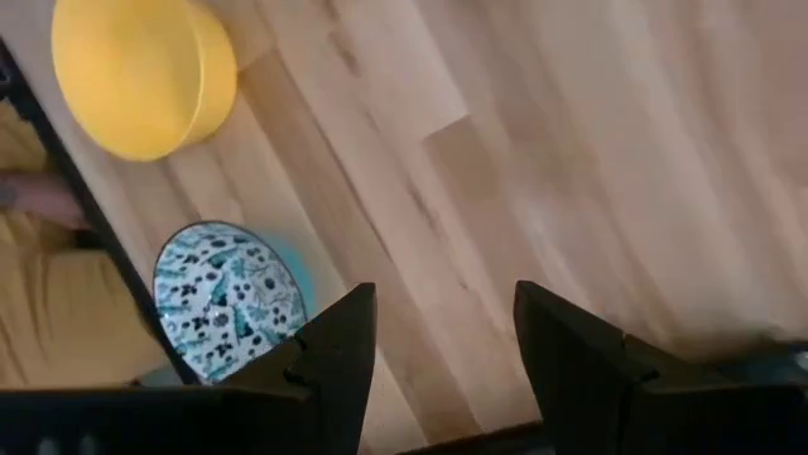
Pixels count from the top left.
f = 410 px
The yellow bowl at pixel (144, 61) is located 31.1cm from the end effector's fingertips.
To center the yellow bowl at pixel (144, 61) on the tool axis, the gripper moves 20.6cm left and 6.6cm up.
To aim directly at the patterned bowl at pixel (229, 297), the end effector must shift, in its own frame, down.
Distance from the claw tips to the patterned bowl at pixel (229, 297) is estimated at 23.0cm.
